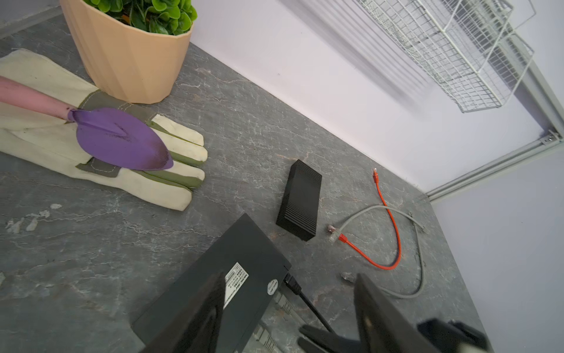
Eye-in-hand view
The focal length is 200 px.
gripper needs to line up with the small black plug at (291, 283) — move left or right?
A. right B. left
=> A
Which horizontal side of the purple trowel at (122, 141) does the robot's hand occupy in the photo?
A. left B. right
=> B
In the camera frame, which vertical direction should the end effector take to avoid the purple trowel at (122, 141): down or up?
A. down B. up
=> A
